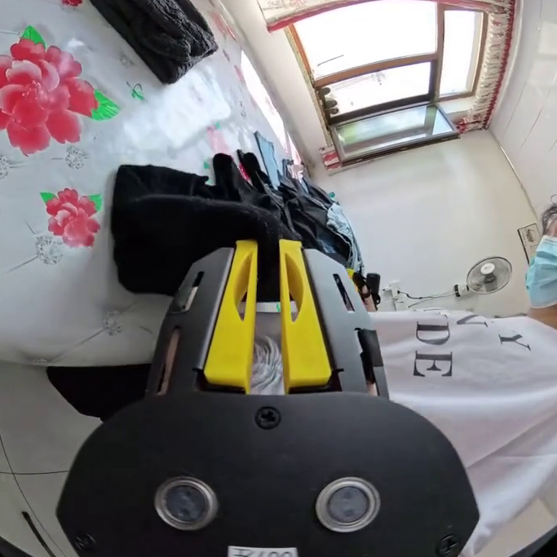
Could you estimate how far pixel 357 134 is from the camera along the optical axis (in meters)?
2.637

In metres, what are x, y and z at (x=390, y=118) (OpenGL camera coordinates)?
(1.558, 2.091, -2.390)

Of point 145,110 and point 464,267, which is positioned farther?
point 464,267

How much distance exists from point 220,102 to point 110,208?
766 millimetres

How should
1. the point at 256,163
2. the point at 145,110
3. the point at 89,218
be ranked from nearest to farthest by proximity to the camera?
the point at 89,218
the point at 145,110
the point at 256,163

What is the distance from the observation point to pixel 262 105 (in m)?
1.364

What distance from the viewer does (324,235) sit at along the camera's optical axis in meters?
1.276

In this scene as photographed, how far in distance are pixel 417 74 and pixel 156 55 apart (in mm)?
3181

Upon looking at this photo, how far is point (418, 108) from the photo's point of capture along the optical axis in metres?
2.220

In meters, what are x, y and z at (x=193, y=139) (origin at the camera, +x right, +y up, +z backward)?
(-0.244, 0.388, -0.546)

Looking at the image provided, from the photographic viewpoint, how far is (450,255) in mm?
2261

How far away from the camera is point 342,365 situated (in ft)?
0.229

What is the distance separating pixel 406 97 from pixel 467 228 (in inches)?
75.16

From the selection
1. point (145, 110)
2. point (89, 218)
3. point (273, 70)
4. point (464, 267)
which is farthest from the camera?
point (464, 267)

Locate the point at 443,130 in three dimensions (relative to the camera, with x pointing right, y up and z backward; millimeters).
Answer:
(2215, 1831, -2124)

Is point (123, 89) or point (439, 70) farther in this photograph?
point (439, 70)

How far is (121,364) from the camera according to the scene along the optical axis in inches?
11.01

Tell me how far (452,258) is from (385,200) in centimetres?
109.7

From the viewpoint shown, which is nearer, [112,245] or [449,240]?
[112,245]

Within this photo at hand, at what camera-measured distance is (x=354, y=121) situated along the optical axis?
2491 mm

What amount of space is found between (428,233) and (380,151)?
3.780 feet

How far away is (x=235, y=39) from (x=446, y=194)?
2.858m

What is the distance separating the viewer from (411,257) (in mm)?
2434
